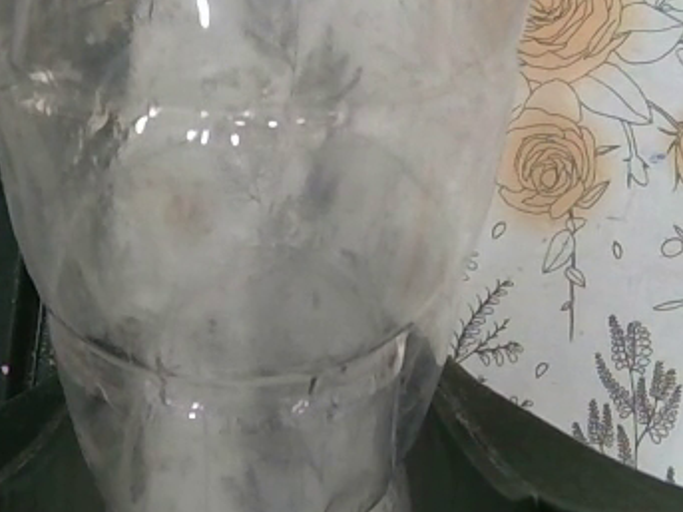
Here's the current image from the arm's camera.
**Question:** Quick check: how far is pixel (x=568, y=84) from pixel (x=616, y=465)?
(A) 0.069 meters (B) 0.098 meters (C) 0.049 meters (D) 0.138 meters
**Answer:** D

**Question:** Note to self: check how much farther pixel (x=8, y=259) is from the camera than pixel (x=212, y=471).
(A) 0.636 meters (B) 0.301 meters (C) 0.142 meters
**Answer:** C

**Question:** Which of pixel (x=140, y=140) and pixel (x=616, y=465) is the camera farther from?
(A) pixel (x=616, y=465) (B) pixel (x=140, y=140)
**Answer:** A

